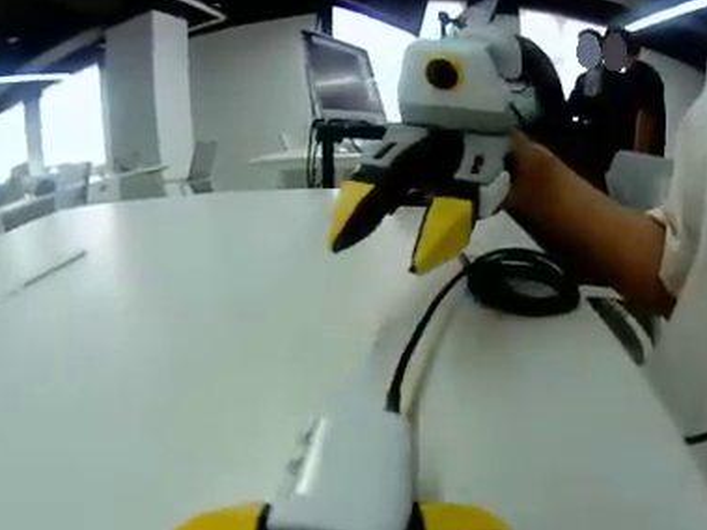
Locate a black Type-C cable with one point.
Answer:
(416, 344)

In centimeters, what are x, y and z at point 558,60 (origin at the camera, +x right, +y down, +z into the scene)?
(242.7, -250.5, 375.6)

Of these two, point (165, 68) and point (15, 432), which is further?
point (165, 68)

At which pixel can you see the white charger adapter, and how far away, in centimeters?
(344, 497), 8.3 centimeters

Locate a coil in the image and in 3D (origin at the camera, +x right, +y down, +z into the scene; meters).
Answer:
(523, 278), at (0.142, 0.008, 0.308)

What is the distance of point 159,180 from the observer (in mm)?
3548

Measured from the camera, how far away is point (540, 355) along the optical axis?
0.677 ft

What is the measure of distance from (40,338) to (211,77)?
5.231 metres

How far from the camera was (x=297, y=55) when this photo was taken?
4320 mm

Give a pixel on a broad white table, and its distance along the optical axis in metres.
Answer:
(60,417), 0.149 metres

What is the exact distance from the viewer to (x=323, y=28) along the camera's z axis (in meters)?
0.923

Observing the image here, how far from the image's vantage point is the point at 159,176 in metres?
3.547

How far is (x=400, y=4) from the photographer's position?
0.948 meters

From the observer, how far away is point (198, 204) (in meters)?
0.742

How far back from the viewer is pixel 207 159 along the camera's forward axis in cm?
329.1

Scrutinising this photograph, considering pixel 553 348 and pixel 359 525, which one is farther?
pixel 553 348

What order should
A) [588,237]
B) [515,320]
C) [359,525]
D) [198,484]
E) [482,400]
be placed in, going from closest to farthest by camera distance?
[359,525] < [198,484] < [482,400] < [515,320] < [588,237]

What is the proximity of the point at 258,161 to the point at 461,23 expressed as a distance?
1403 mm

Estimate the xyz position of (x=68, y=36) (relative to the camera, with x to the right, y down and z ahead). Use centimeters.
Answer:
(-333.0, -296.7, 321.8)

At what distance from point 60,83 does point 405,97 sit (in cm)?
658.7

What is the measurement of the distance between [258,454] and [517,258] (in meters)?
0.265
